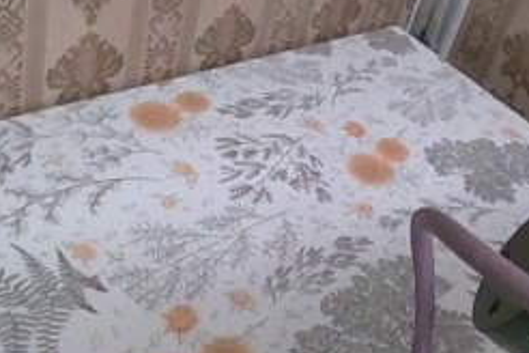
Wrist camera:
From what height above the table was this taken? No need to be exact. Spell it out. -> Forty-one centimetres
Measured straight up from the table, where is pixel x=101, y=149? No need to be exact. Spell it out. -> Zero centimetres
